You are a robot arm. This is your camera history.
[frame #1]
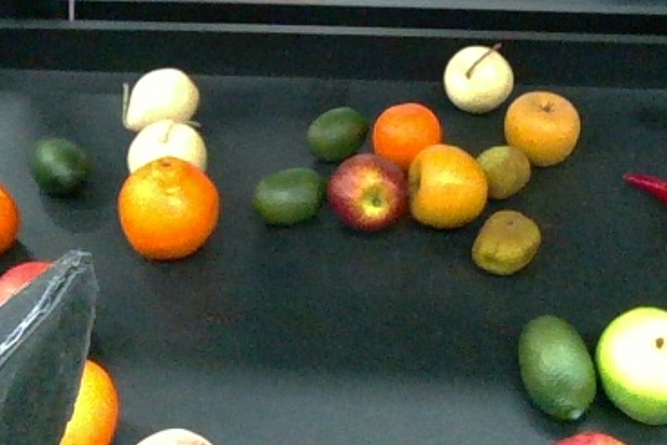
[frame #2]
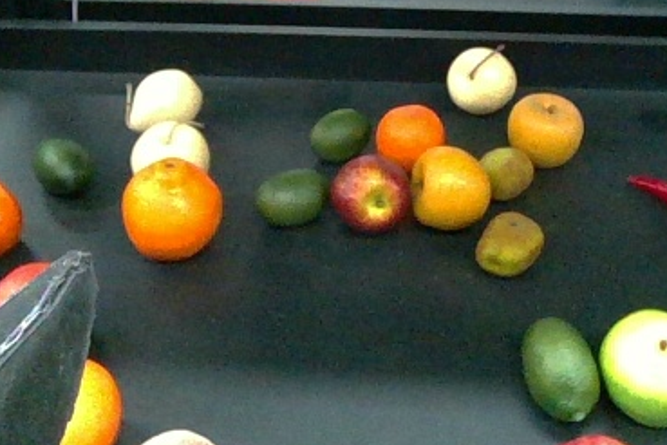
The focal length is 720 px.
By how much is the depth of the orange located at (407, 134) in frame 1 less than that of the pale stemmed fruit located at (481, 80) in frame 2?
5.0 in
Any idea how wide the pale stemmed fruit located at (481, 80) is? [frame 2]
3.5 in
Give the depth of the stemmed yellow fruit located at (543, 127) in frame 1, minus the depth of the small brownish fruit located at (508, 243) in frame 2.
5.1 in
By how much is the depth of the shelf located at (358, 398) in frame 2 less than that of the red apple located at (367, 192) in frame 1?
5.7 in
